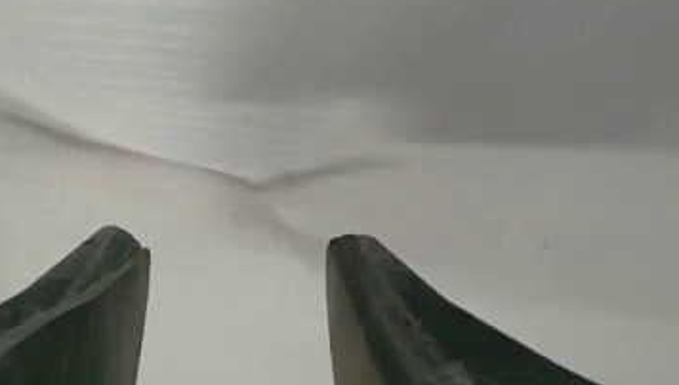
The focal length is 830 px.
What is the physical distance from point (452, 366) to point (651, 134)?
3.86 inches

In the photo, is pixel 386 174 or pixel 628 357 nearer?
pixel 386 174

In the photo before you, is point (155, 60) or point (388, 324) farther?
point (155, 60)

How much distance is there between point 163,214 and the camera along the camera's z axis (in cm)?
19.9

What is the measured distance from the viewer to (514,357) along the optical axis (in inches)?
3.58

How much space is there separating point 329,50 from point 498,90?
0.111 ft

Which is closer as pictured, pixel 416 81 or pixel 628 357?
pixel 416 81

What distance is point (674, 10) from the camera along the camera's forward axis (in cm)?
14.8

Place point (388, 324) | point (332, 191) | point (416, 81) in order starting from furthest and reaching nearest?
point (332, 191) → point (416, 81) → point (388, 324)

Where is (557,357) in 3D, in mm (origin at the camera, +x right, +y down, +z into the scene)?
(54, 41, 216)

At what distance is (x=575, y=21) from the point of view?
5.97 inches

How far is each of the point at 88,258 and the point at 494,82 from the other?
0.08 m

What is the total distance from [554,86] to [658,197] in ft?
0.12

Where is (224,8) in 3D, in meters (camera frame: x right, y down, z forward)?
(-0.023, -0.036, 0.158)

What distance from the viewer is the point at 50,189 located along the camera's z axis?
0.20 meters

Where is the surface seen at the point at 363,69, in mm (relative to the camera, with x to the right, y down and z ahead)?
(4, -25, 164)

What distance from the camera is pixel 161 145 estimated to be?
184mm

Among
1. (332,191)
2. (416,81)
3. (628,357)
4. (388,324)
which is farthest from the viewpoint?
(628,357)

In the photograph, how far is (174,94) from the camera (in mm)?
173

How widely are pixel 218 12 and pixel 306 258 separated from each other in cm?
7.0

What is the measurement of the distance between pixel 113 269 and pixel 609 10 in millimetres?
97

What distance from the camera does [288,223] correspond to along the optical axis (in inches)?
7.69

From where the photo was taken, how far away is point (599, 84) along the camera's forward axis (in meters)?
0.16
